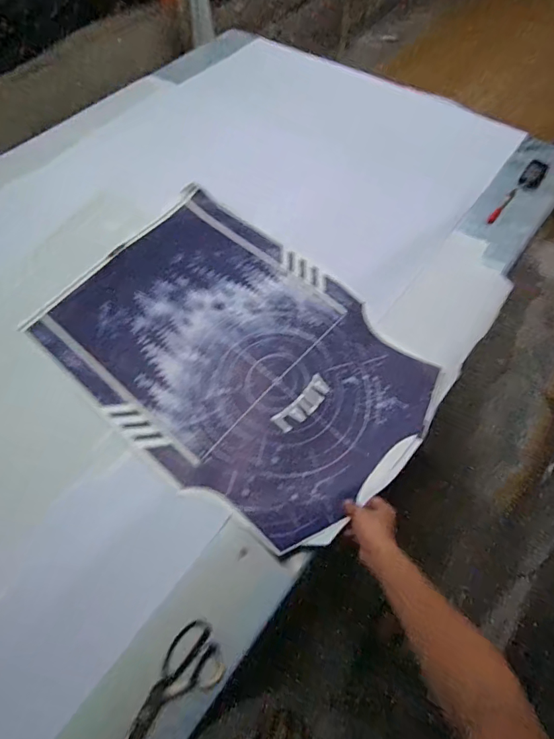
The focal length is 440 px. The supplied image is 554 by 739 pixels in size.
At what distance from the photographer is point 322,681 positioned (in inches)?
22.70

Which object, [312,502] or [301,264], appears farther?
[301,264]

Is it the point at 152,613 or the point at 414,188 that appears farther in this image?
the point at 414,188

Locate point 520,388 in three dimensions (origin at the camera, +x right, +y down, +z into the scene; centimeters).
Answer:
(88.6, 7.1, 161.7)

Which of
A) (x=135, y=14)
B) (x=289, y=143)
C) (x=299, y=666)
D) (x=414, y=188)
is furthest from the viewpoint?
(x=135, y=14)

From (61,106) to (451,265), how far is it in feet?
5.32

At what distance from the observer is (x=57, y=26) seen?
1625 mm

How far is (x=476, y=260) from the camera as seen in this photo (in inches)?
38.04

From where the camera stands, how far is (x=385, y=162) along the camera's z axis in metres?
1.13

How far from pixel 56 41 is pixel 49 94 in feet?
0.57

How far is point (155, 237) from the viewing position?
0.99m

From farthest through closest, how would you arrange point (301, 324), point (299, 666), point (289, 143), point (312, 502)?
point (289, 143)
point (301, 324)
point (312, 502)
point (299, 666)

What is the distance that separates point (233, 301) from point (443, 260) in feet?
1.53

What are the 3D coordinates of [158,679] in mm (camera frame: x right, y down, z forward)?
(-159, 418, 599)

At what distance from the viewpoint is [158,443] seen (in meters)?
0.77

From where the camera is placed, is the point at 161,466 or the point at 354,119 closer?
the point at 161,466

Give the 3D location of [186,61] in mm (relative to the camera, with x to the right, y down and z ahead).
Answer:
(-286, -969, 1397)

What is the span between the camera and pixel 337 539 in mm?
674

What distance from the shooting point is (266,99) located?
1238mm

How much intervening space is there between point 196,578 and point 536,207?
1065mm

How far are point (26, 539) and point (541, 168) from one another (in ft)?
4.41

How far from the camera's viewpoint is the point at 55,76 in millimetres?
1650

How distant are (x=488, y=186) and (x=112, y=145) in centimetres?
94.8
